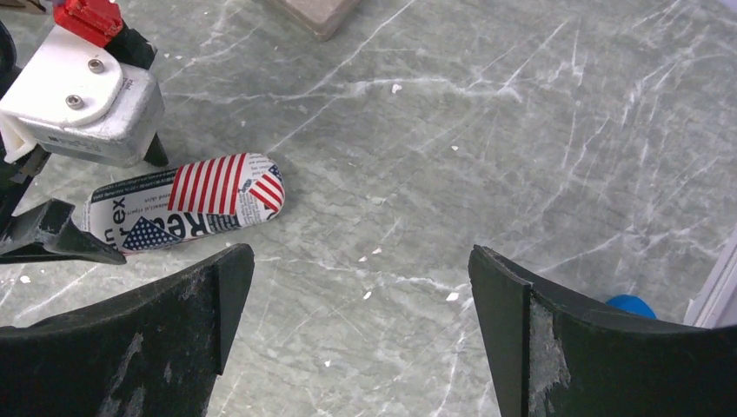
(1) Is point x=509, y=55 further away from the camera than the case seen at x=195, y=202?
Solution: yes
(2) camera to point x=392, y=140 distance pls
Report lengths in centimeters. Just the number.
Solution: 34.3
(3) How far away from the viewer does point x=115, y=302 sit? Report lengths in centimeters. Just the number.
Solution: 8.8
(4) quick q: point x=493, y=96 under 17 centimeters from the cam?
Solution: no
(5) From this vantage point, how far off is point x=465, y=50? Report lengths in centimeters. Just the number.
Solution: 35.2
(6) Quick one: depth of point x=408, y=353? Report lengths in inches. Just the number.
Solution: 13.0
